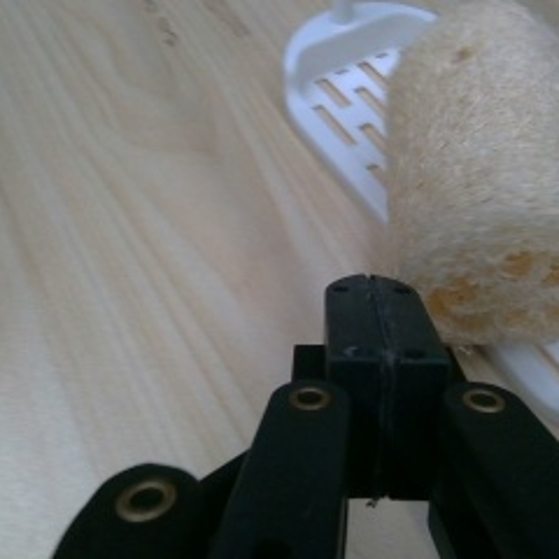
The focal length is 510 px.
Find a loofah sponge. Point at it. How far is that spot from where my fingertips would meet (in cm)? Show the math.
Where the fingertips would meet: pixel (356, 308), depth ≈ 11.2 cm
Loofah sponge: pixel (518, 250), depth ≈ 10.4 cm
Ahead = object depth − fingertip depth = 10.4 − 11.2 = -0.8 cm
Right of the fingertips ≈ 3.3 cm
Down from the fingertips ≈ -1.2 cm
Total distance = √(ahead² + right² + down²) = √((-0.8)² + 3.3² + (-1.2)²) = 3.6 cm
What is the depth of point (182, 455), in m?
0.118
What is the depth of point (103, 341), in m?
0.131
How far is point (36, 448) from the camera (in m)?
0.118
